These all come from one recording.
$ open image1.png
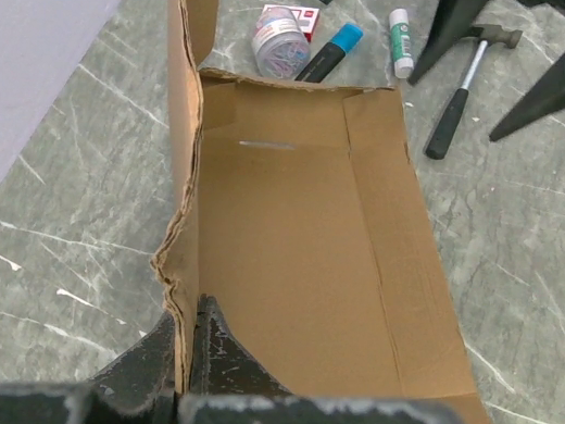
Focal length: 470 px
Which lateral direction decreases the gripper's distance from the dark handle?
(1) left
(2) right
2
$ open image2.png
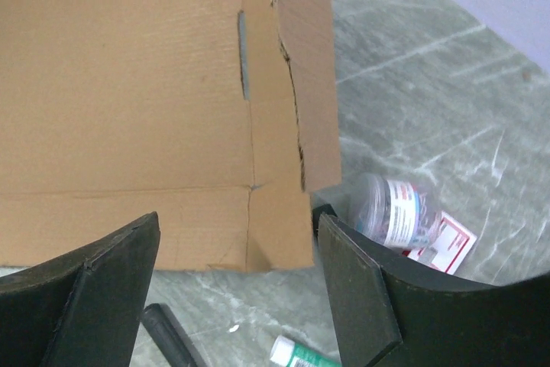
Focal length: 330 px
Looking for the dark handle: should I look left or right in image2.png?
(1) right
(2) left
2
